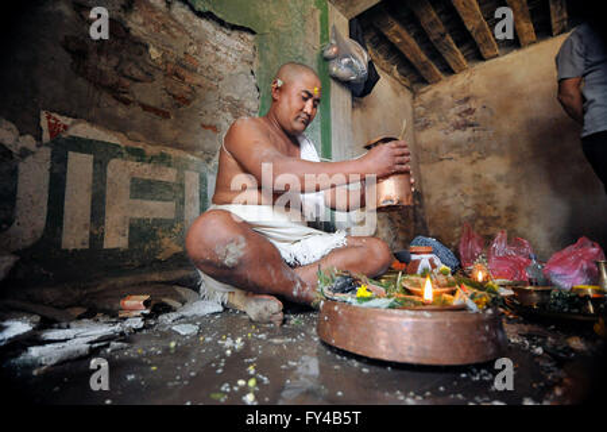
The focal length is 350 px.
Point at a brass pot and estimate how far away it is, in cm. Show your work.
Pixel: (391, 184)
Edge pixels: (379, 137), (398, 208)
Size in pixels = √((398 − 379)² + (208 − 137)²) = 73 px
Actual size ≈ 21.7 cm
Distance from the camera = focal length × actual size / size in pixels = 350 × 21.7 / 73 = 104.0 cm
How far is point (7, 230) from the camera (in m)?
1.03
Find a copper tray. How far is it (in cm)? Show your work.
Pixel: (413, 334)
Edge pixels: (317, 326), (506, 342)
Size in pixels = √((506 − 317)² + (342 − 326)²) = 190 px
Actual size ≈ 35.4 cm
Distance from the camera = focal length × actual size / size in pixels = 350 × 35.4 / 190 = 65.2 cm
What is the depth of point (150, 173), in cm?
134.8
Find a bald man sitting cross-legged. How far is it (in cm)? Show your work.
Pixel: (259, 218)
Edge pixels: (248, 315), (319, 80)
Size in pixels = √((319 − 248)² + (315 − 80)²) = 245 px
Actual size ≈ 80.6 cm
Distance from the camera = focal length × actual size / size in pixels = 350 × 80.6 / 245 = 115.1 cm
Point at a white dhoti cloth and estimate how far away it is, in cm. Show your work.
Pixel: (281, 231)
Edge pixels: (203, 297), (323, 196)
Size in pixels = √((323 − 203)² + (297 − 196)²) = 157 px
Actual size ≈ 56.6 cm
Distance from the camera = focal length × actual size / size in pixels = 350 × 56.6 / 157 = 126.2 cm
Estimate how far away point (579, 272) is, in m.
1.39
